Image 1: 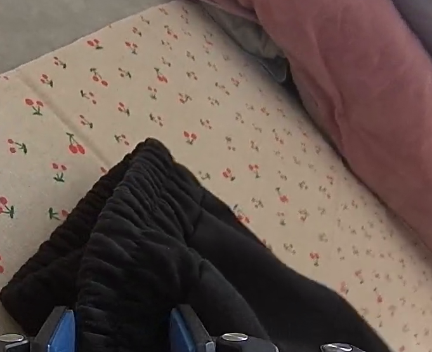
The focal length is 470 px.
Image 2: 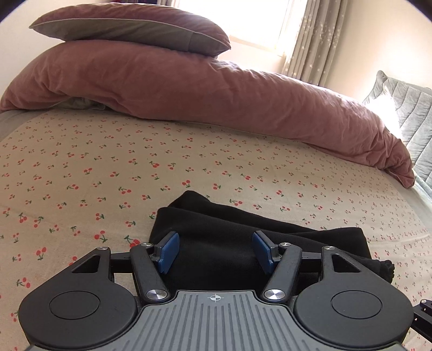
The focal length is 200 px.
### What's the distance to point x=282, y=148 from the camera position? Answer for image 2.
Maybe 492mm.

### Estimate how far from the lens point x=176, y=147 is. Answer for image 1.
Roughly 379mm from the viewpoint.

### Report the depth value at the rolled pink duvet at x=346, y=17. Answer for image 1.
Looks like 543mm.

